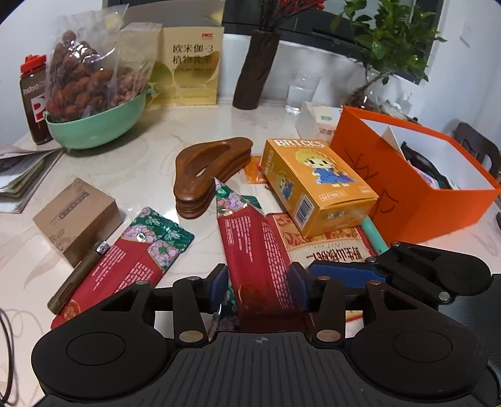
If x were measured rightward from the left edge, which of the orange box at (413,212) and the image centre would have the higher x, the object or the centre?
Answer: the object
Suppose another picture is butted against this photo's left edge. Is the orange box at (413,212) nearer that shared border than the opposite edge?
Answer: no
